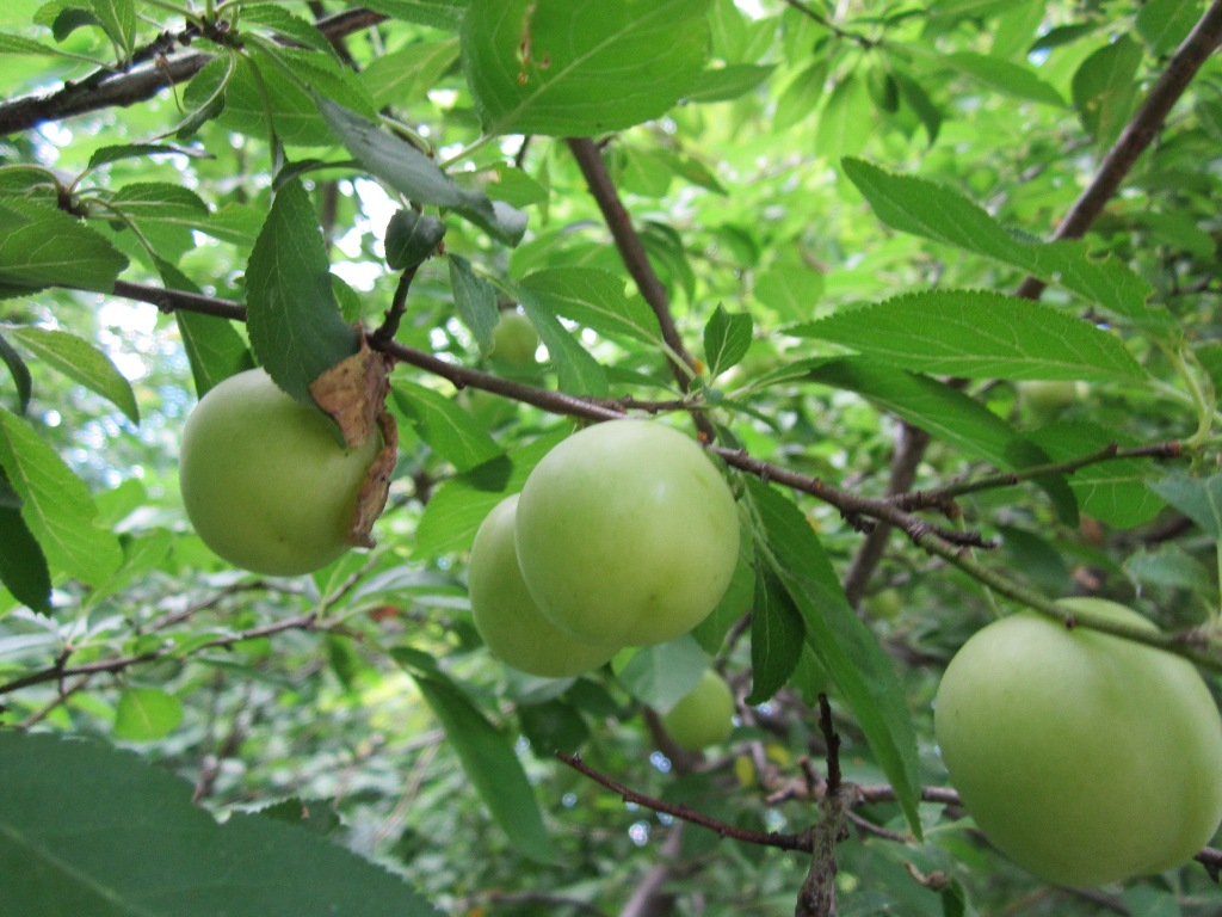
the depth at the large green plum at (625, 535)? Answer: 165 mm
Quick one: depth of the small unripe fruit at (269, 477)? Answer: 183 mm
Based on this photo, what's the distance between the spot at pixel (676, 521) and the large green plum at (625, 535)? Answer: 9 mm
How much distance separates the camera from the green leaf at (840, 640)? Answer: 182 mm
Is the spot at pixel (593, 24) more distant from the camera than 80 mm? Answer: yep
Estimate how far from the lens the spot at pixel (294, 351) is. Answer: 172 mm
